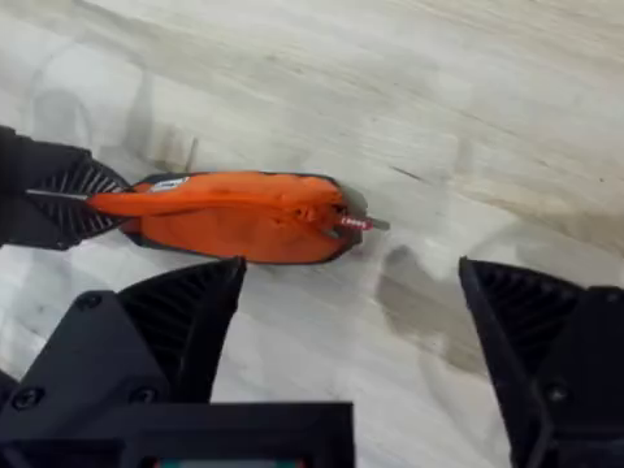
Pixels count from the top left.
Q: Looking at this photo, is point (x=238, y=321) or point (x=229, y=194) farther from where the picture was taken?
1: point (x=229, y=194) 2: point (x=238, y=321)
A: 2
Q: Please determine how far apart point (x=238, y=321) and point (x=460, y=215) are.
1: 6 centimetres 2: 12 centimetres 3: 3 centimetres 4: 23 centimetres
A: 4
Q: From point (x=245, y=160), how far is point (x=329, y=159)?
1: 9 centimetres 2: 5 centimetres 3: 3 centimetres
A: 1
